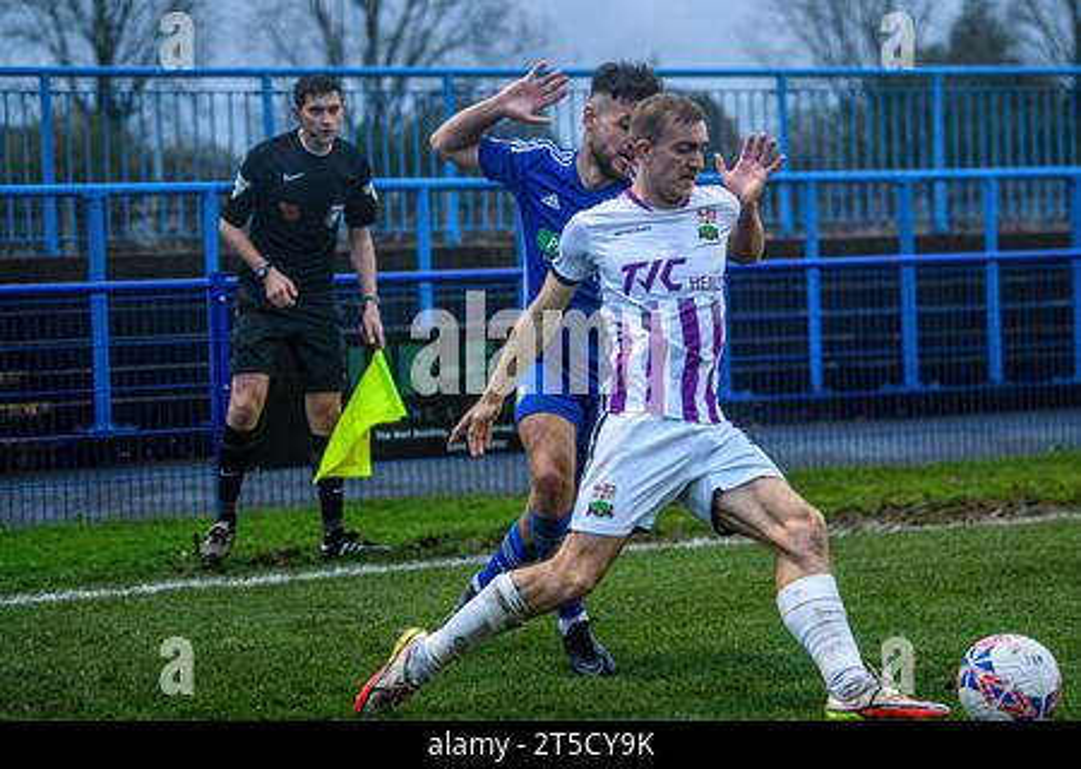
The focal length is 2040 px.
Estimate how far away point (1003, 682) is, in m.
5.973
